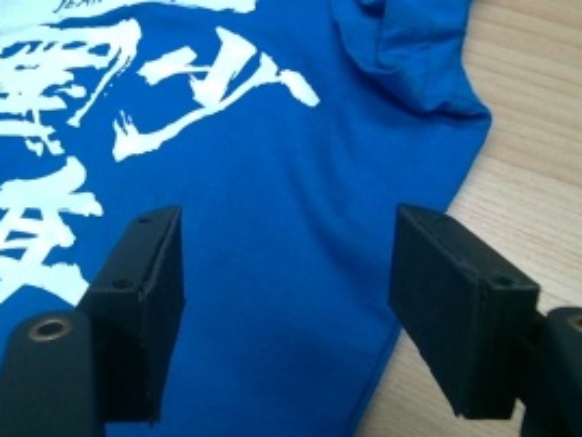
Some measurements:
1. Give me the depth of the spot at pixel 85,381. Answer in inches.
I'd estimate 2 inches.
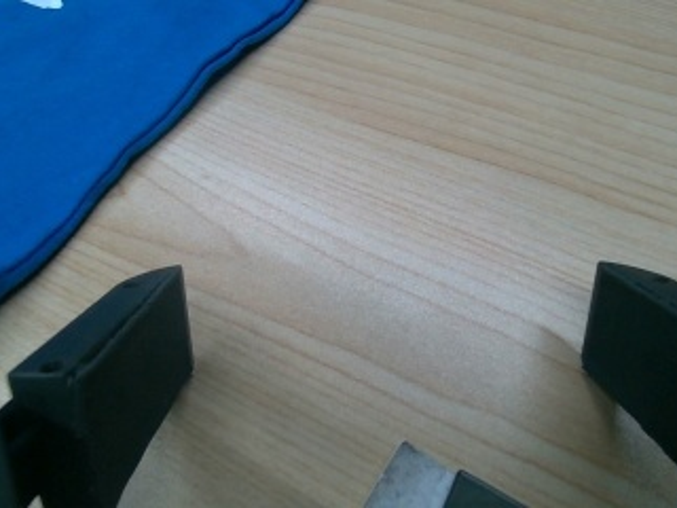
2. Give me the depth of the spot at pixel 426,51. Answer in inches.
I'd estimate 6 inches.
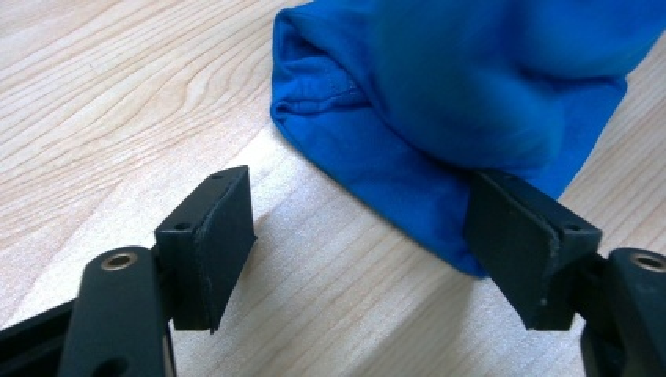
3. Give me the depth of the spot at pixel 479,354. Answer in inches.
I'd estimate 4 inches.
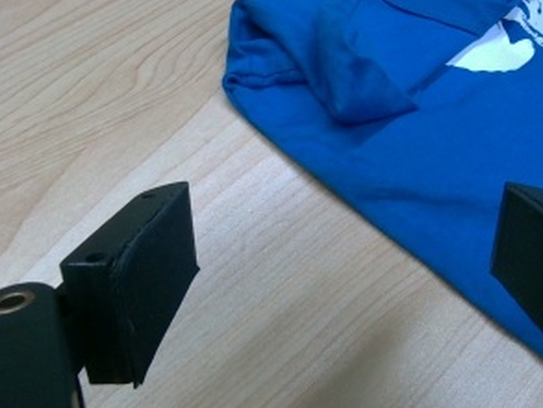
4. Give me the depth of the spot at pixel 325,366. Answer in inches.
I'd estimate 5 inches.
